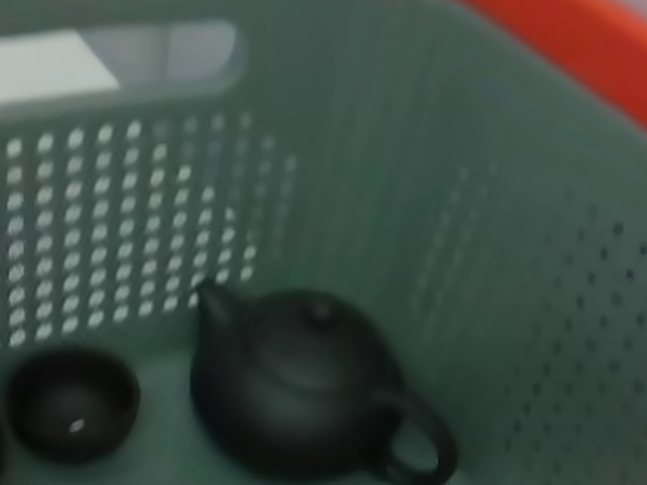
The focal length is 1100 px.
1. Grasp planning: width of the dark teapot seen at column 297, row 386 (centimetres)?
8.3 cm
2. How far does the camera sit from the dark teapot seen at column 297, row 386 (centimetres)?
38.6 cm
